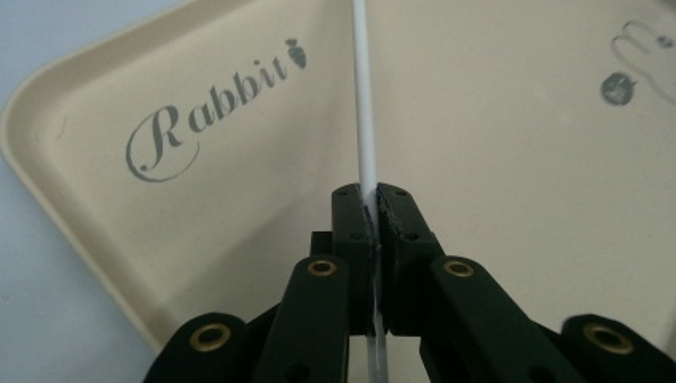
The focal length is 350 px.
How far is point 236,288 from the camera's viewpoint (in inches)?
5.28

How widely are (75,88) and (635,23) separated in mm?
343

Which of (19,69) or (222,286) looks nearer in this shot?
(222,286)

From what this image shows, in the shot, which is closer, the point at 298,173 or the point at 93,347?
the point at 93,347

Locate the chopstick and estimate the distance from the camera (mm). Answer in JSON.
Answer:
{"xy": [362, 102], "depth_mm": 120}

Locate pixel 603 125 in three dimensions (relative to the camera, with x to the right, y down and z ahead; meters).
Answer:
(0.152, -0.038, 0.197)

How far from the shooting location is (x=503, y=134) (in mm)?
183

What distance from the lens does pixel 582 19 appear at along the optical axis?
0.762ft

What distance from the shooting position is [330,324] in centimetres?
5.6

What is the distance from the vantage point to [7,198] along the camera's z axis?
0.135 meters

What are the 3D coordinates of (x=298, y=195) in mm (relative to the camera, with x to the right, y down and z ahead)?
(-17, 2, 153)

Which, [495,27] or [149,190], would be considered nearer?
[149,190]

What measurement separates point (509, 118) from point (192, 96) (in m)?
0.165

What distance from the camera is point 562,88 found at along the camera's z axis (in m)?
0.203

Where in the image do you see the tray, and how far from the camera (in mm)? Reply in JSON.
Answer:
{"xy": [238, 198], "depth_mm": 148}

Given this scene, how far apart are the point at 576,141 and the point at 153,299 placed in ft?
0.720

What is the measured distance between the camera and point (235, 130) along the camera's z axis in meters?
0.161

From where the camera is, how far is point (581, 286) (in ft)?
0.514

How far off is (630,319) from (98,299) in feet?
0.730
